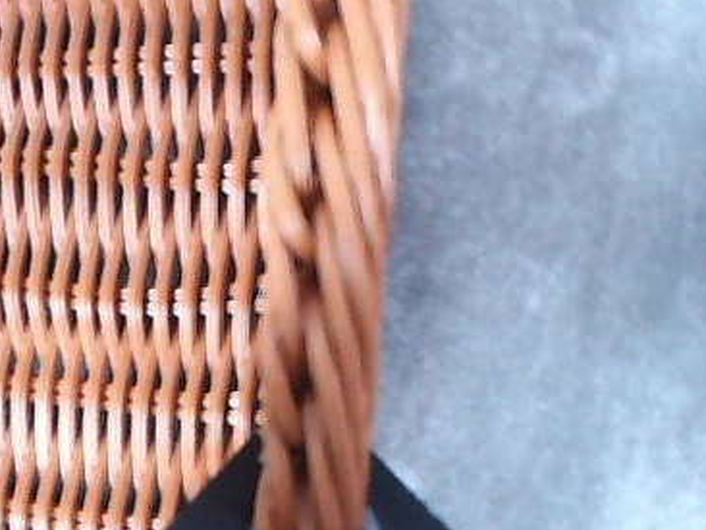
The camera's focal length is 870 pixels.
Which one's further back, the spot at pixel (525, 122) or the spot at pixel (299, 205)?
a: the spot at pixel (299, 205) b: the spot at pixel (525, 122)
b
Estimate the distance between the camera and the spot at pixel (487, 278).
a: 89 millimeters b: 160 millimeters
b
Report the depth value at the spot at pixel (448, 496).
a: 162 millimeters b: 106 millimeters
a
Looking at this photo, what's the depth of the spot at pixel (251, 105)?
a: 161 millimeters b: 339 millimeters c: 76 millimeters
a
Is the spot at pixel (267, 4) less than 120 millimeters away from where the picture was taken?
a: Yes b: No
b
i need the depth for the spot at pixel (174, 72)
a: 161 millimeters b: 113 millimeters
a
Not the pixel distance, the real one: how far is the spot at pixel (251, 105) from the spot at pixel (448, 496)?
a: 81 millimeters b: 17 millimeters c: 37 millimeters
a
